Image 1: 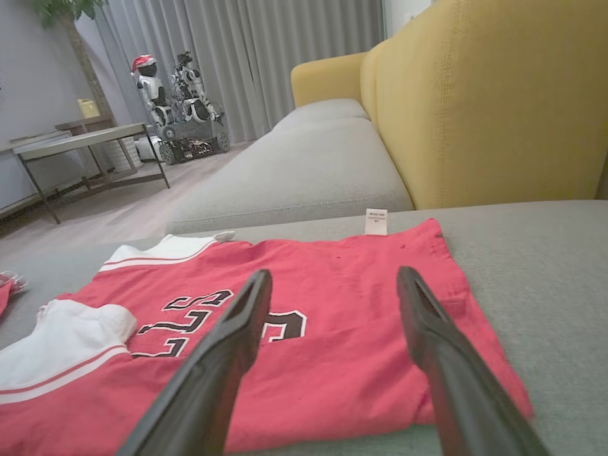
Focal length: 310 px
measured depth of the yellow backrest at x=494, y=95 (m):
0.47
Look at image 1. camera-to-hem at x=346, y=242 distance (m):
0.36
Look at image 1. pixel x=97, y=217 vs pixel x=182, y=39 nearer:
pixel x=97, y=217
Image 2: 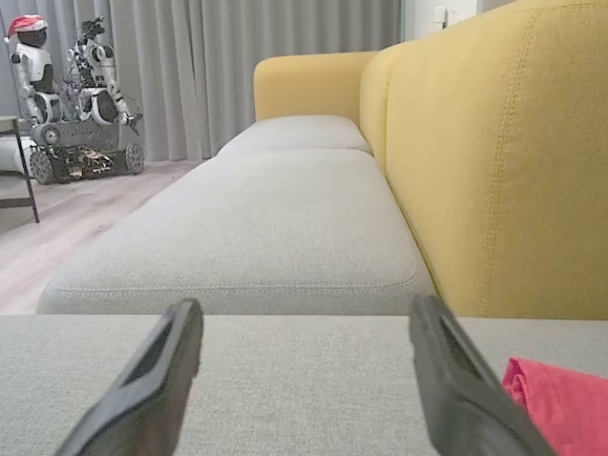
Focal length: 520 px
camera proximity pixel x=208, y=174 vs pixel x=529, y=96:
pixel x=529, y=96
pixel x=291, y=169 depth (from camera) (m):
1.28
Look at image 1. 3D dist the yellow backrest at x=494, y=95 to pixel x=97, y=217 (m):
2.22
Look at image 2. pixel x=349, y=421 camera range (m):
0.32
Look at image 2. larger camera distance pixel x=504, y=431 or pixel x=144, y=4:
pixel x=144, y=4
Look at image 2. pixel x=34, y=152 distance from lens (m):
3.19
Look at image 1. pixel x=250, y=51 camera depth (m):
3.48
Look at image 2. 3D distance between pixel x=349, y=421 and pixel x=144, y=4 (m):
3.88
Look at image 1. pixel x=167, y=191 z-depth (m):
2.33
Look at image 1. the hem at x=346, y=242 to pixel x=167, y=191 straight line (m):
2.24
